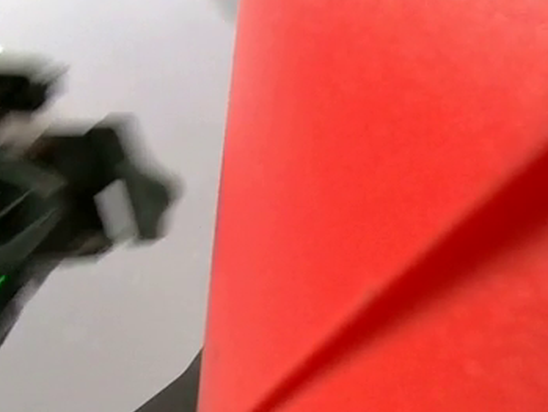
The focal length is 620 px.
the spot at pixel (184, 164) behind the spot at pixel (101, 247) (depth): 55 centimetres
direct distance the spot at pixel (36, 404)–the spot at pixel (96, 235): 58 centimetres
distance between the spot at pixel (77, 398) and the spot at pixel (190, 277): 25 centimetres
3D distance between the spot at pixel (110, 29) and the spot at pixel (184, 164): 23 centimetres
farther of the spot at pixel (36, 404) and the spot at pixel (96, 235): the spot at pixel (36, 404)
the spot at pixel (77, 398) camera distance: 91 centimetres
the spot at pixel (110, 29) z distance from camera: 96 centimetres
